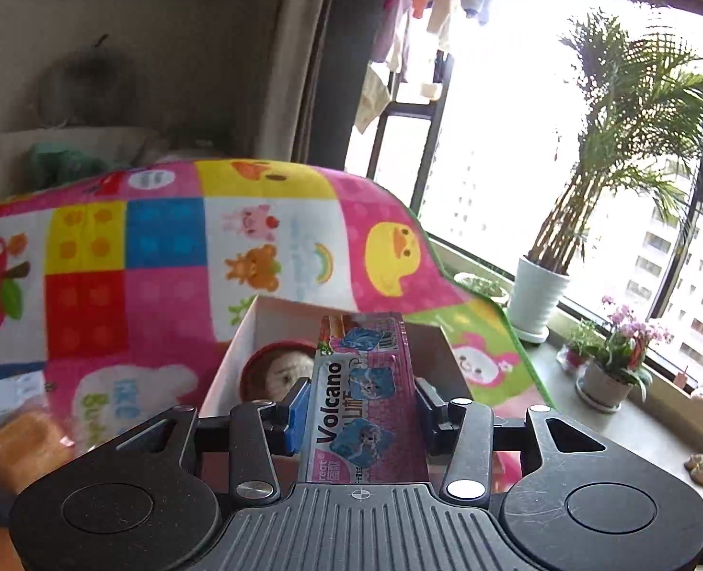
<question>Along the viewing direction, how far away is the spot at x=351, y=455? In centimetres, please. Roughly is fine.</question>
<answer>10 centimetres</answer>
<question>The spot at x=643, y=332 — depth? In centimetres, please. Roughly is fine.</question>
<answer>114 centimetres</answer>
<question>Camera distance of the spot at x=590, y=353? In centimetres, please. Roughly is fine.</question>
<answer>142 centimetres</answer>
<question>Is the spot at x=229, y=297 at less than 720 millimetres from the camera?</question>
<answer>Yes</answer>
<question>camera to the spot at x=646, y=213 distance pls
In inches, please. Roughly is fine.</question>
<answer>58 inches</answer>
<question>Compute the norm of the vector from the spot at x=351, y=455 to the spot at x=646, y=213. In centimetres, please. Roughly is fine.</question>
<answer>221 centimetres</answer>
